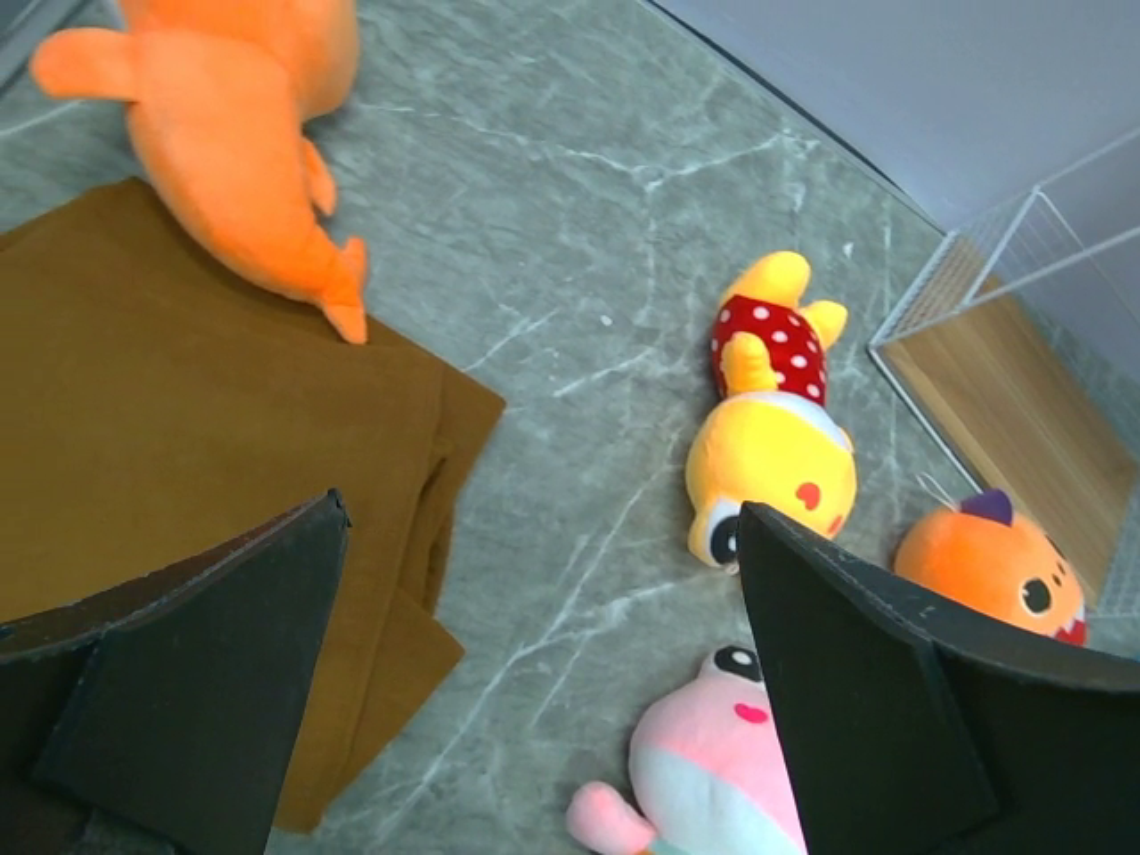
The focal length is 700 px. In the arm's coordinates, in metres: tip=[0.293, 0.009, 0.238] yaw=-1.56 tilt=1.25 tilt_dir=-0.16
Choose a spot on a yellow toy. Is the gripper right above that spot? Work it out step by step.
Yellow toy: at (770, 446)
Going straight down, the gripper lands at: (381, 584)
Offset right in the picture ~ 0.194 m
Offset up in the picture ~ 0.081 m
Picture right, in the arm's axes = (cos(yaw), sin(yaw)) = (cos(-1.56), sin(-1.56)) = (0.011, -1.000)
Picture up, in the arm's axes = (-sin(yaw), cos(yaw)) = (1.000, 0.011)
Move = offset right * picture right + offset up * picture up = 0.194 * (0.011, -1.000) + 0.081 * (1.000, 0.011) = (0.083, -0.193) m
New position = tip + move = (0.293, 0.009) + (0.083, -0.193) = (0.376, -0.184) m
Distance to move = sqrt(0.083**2 + (-0.193)**2) = 0.210 m
Lined up (within 0.02 m)? 0.210 >= 0.02, so no
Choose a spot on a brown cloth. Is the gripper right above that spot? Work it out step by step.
Brown cloth: at (184, 401)
Going straight down, the gripper lands at: (381, 584)
Offset right in the picture ~ -0.082 m
Offset up in the picture ~ 0.064 m
Picture right, in the arm's axes = (cos(yaw), sin(yaw)) = (cos(-1.56), sin(-1.56)) = (0.011, -1.000)
Picture up, in the arm's axes = (-sin(yaw), cos(yaw)) = (1.000, 0.011)
Move = offset right * picture right + offset up * picture up = -0.082 * (0.011, -1.000) + 0.064 * (1.000, 0.011) = (0.063, 0.083) m
New position = tip + move = (0.293, 0.009) + (0.063, 0.083) = (0.356, 0.092) m
Distance to move = sqrt(0.063**2 + 0.083**2) = 0.104 m
Lined up (within 0.02 m)? 0.104 >= 0.02, so no
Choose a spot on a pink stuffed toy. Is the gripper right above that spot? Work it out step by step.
Pink stuffed toy: at (706, 757)
Going straight down, the gripper lands at: (381, 584)
Offset right in the picture ~ 0.162 m
Offset up in the picture ~ -0.073 m
Picture right, in the arm's axes = (cos(yaw), sin(yaw)) = (cos(-1.56), sin(-1.56)) = (0.011, -1.000)
Picture up, in the arm's axes = (-sin(yaw), cos(yaw)) = (1.000, 0.011)
Move = offset right * picture right + offset up * picture up = 0.162 * (0.011, -1.000) + (-0.073) * (1.000, 0.011) = (-0.071, -0.163) m
New position = tip + move = (0.293, 0.009) + (-0.071, -0.163) = (0.222, -0.154) m
Distance to move = sqrt((-0.071)**2 + (-0.163)**2) = 0.178 m
Lined up (within 0.02 m)? 0.178 >= 0.02, so no
